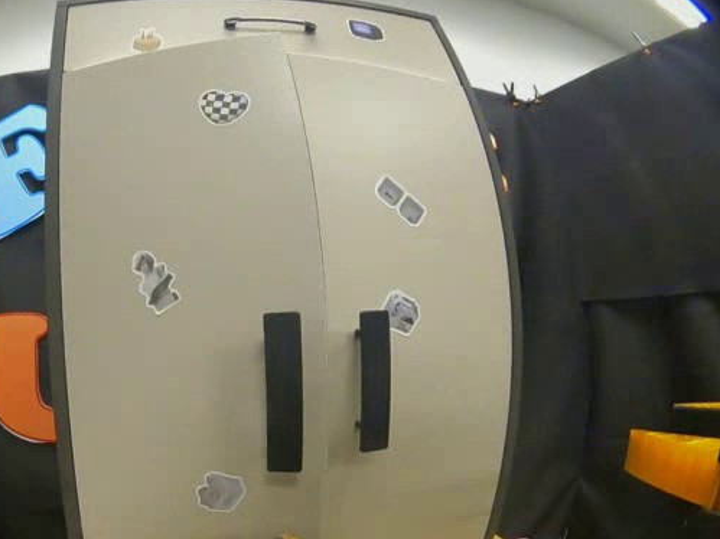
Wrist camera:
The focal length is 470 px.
nearer of pixel (29, 346) and pixel (406, 121): pixel (406, 121)
pixel (479, 62) camera depth: 132.6 cm
direct distance pixel (406, 121)–pixel (479, 62): 108.0 cm
distance camera to pixel (137, 273): 36.4 cm
closest to lens, pixel (360, 297) or pixel (143, 335): pixel (143, 335)
pixel (22, 270) distance from lens: 72.4 cm
